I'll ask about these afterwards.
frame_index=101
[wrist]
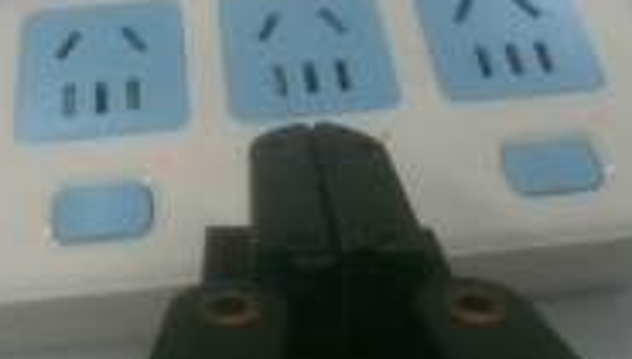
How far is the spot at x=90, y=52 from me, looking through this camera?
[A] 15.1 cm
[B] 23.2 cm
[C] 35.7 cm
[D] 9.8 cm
[A] 15.1 cm
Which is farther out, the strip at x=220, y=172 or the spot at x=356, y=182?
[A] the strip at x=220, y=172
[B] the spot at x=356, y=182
[A] the strip at x=220, y=172
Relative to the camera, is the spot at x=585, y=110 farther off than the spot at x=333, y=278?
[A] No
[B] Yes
[B] Yes
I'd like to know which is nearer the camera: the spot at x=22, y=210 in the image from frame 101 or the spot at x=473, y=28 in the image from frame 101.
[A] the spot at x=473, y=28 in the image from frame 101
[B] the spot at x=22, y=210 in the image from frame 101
[B] the spot at x=22, y=210 in the image from frame 101
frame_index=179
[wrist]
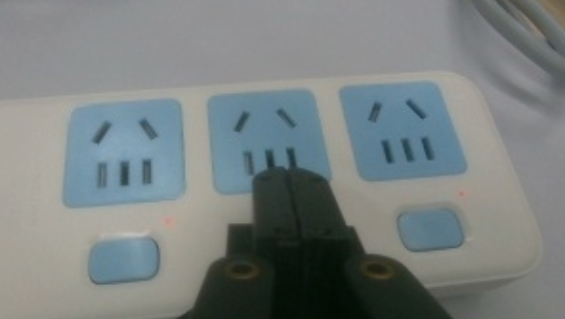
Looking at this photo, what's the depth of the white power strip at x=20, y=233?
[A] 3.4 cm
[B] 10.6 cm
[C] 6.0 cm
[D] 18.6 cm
[B] 10.6 cm
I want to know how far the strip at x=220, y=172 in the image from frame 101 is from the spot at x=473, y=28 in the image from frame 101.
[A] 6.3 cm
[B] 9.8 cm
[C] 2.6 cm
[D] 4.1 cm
[A] 6.3 cm
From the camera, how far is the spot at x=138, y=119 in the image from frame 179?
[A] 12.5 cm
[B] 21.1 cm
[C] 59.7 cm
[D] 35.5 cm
[A] 12.5 cm
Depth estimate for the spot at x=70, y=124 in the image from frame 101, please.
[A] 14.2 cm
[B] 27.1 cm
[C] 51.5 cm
[A] 14.2 cm
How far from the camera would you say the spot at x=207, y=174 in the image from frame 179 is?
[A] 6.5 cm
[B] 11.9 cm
[B] 11.9 cm
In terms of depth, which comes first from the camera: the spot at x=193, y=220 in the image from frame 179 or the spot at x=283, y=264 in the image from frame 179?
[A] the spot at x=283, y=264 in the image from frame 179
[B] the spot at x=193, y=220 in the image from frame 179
[A] the spot at x=283, y=264 in the image from frame 179
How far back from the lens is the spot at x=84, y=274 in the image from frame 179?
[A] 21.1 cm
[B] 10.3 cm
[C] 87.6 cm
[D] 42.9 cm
[B] 10.3 cm
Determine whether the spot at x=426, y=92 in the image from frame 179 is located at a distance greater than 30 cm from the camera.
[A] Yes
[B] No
[B] No
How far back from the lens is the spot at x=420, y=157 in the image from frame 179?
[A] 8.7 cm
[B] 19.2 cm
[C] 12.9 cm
[C] 12.9 cm
